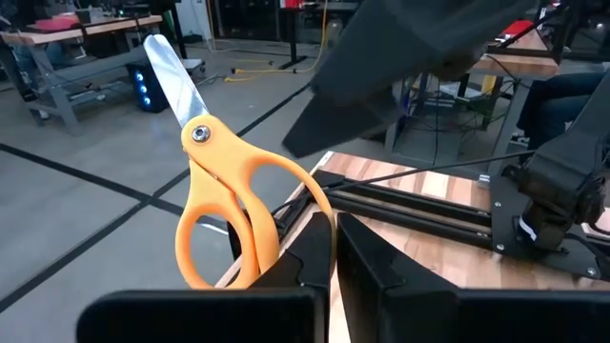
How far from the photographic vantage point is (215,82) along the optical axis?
403.6 centimetres

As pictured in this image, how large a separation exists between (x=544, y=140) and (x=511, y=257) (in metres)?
1.655

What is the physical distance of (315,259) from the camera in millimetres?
70

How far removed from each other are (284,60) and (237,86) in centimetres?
124.0

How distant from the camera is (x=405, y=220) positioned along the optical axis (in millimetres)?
516

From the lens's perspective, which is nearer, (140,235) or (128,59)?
(140,235)

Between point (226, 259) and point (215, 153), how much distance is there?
5.220ft

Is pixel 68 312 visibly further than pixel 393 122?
Yes

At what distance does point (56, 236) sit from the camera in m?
1.756

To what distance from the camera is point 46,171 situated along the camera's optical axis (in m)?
2.348

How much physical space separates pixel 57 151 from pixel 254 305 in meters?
3.315

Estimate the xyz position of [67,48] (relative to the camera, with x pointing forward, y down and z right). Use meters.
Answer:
(2.711, -1.124, -2.129)

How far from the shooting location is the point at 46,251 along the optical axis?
166.6 centimetres

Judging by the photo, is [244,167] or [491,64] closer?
[244,167]

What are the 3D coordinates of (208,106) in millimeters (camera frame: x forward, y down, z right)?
(3351, -743, -1073)

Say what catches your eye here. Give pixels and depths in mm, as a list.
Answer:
- closed blades (168,70): 127 mm
- scissors (229,206): 109 mm

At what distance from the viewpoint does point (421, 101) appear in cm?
262.8

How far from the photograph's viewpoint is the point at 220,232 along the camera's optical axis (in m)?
1.753
